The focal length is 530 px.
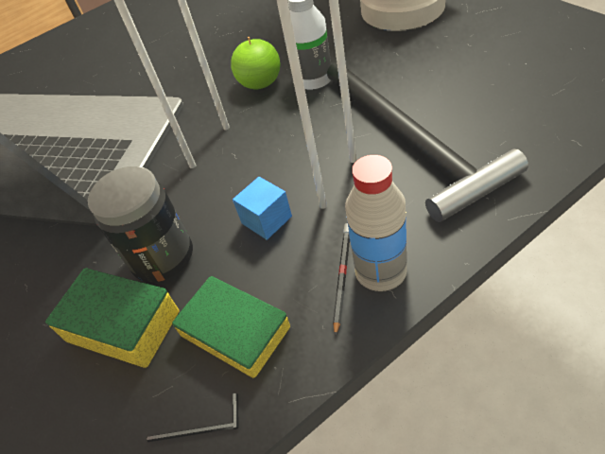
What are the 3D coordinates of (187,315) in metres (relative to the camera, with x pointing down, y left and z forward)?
(0.080, 0.104, 0.478)

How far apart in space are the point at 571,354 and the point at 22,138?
1347 millimetres

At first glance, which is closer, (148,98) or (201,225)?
(201,225)

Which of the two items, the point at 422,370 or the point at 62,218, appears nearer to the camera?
the point at 62,218

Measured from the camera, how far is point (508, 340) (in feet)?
4.68

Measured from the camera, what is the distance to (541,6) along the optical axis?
742mm

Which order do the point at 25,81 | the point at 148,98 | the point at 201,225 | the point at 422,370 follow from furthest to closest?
the point at 422,370 > the point at 25,81 > the point at 148,98 > the point at 201,225

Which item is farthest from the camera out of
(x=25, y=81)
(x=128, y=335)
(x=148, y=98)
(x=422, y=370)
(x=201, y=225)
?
(x=422, y=370)

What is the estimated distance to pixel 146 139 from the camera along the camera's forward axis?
26.58 inches

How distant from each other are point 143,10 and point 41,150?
37.7 centimetres

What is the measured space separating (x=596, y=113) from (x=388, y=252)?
0.33 m

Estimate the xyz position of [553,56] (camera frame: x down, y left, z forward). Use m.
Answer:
(-0.216, -0.318, 0.666)

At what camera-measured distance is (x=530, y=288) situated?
4.972 feet

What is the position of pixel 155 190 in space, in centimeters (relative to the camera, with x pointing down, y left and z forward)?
(-3.3, 13.3, 47.7)

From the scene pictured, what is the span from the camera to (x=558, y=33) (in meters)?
0.69

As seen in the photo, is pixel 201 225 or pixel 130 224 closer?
pixel 130 224

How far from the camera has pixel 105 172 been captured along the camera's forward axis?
0.65m

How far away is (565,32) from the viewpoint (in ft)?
2.27

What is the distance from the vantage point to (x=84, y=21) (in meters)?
0.95

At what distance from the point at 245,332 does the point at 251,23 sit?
571mm

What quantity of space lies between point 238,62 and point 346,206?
341 millimetres

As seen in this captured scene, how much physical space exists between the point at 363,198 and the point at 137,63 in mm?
563

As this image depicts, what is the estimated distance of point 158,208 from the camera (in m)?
0.48
